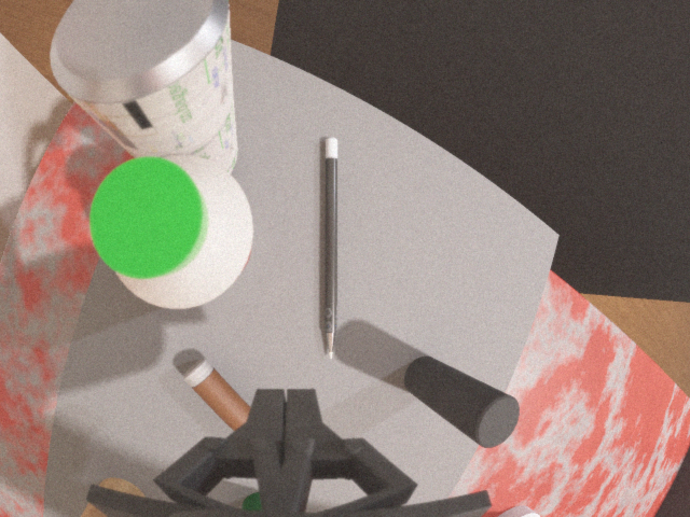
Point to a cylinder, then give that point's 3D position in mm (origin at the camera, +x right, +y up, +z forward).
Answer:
(464, 401), at (62, -74, 159)

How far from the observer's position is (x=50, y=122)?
426 mm

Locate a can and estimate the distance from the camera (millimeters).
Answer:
[152,74], 63 millimeters

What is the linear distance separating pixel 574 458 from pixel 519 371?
18.7 centimetres

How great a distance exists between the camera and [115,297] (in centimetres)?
17.4

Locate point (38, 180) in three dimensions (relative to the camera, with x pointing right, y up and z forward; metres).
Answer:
(-0.202, 0.053, 0.157)

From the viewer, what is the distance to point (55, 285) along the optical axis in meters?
0.161

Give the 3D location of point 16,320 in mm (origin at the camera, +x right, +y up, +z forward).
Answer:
(-220, -42, 151)

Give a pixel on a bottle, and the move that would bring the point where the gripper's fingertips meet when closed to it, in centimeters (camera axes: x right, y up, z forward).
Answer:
[168, 227], offset (-2.1, 5.8, -4.0)

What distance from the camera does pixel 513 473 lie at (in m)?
0.260

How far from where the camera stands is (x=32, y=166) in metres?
0.432

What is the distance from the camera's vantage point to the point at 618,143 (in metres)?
0.425

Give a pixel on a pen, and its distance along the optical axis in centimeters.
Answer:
(331,242), 20.3 centimeters

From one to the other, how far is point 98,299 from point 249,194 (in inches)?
4.60

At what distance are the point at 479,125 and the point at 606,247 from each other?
524 millimetres

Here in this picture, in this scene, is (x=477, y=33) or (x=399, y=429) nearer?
(x=399, y=429)

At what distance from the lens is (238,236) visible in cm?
10.6

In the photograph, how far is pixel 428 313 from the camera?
0.229 meters

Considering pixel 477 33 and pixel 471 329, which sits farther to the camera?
pixel 477 33

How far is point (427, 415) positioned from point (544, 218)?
0.772 meters

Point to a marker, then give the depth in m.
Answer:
[217,393], 0.174 m

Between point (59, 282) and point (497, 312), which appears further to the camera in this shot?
point (497, 312)
